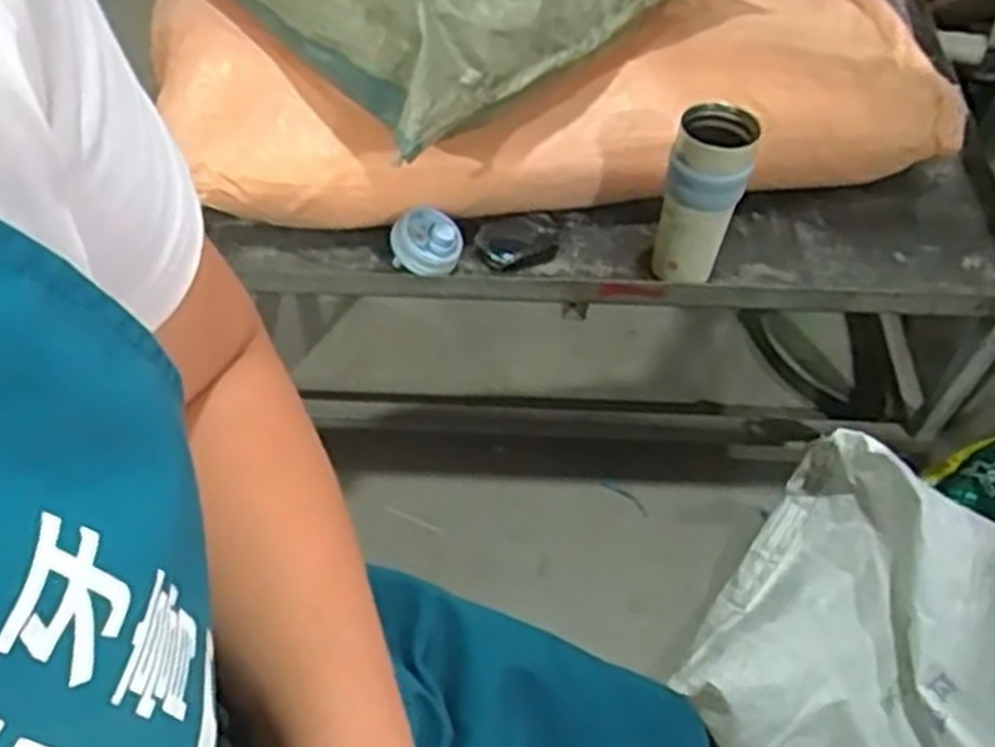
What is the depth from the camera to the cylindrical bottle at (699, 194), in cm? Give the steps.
Edge pixels: (725, 104), (680, 285)
Real size across the line of sight ≈ 21.0 cm
Apparent size = √((725 - 680)² + (285 - 104)²) = 187 px
Focal length ≈ 940 px
Distance = focal length × real size / apparent size = 940 × 21.0 / 187 = 105.6 cm
